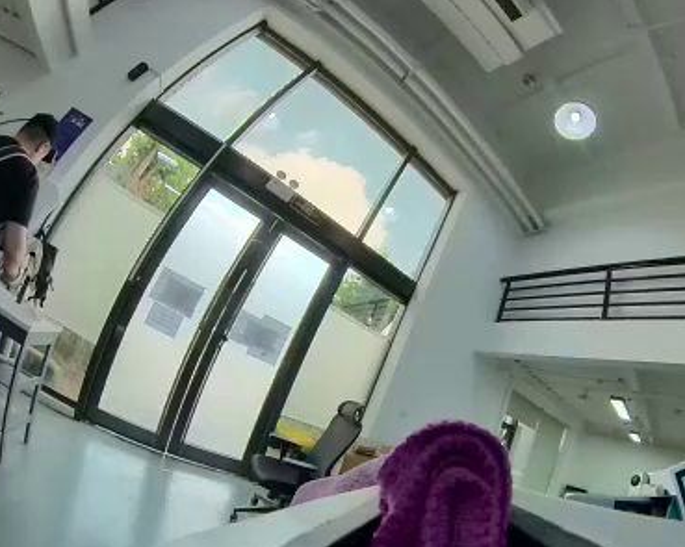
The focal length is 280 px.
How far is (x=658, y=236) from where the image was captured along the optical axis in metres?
2.100

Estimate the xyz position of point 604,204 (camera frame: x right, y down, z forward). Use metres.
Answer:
(3.682, -1.290, 3.057)

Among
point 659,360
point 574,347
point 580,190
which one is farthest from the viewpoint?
point 580,190

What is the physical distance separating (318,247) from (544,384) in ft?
15.062

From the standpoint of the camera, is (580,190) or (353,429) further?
(580,190)

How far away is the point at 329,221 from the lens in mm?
3278

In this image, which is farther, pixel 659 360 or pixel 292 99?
pixel 292 99

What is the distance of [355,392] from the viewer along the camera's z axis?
3.052 metres

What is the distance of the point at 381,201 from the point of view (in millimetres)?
3713

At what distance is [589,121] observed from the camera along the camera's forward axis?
254.4 cm

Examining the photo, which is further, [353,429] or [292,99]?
[292,99]

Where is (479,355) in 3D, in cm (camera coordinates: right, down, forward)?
(186.3, 108.7, 341.0)

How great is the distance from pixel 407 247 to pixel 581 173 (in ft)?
10.725

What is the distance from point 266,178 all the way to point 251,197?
0.248 meters

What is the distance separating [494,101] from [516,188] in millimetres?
1449

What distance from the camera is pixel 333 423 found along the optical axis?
2233 mm

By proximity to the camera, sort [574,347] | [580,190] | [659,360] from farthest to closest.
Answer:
[580,190]
[574,347]
[659,360]

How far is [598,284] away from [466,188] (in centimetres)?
238.9

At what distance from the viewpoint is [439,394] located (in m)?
3.144

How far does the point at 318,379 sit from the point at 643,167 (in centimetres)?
548.3

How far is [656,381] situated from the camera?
1.823 meters

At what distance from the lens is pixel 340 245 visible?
3.291m

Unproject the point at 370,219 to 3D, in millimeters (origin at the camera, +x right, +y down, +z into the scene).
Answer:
(328, -671, 3573)
